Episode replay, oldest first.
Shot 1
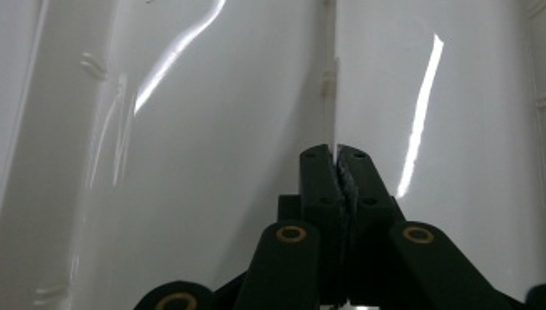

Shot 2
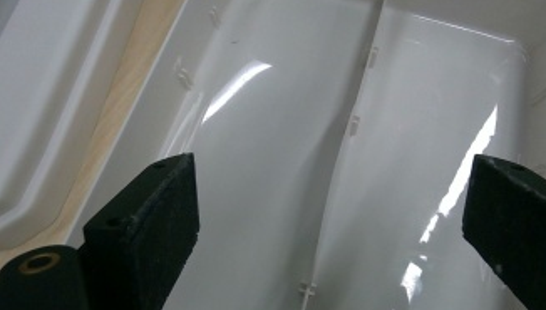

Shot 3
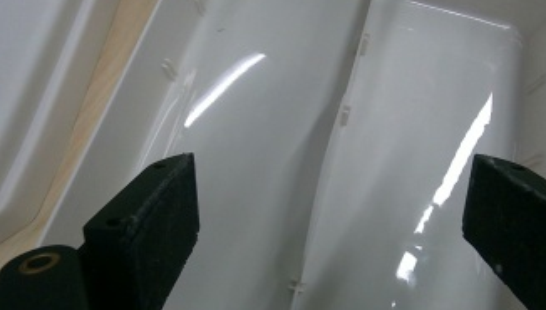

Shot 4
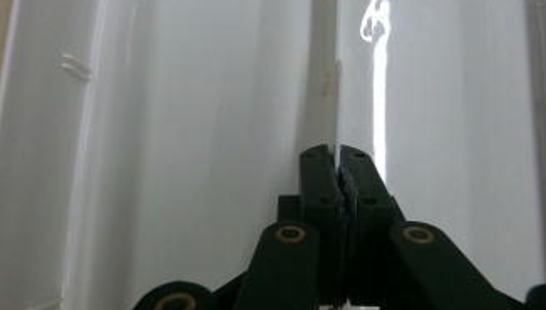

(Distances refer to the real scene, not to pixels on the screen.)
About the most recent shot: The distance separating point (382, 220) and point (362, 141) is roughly 11 cm.
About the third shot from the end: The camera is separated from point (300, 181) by 17 cm.
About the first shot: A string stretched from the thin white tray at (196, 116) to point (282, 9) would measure 7 cm.
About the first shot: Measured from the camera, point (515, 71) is 18 cm away.
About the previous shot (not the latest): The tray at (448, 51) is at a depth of 18 cm.
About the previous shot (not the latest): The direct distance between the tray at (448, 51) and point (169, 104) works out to 14 cm.
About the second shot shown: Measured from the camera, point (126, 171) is 16 cm away.
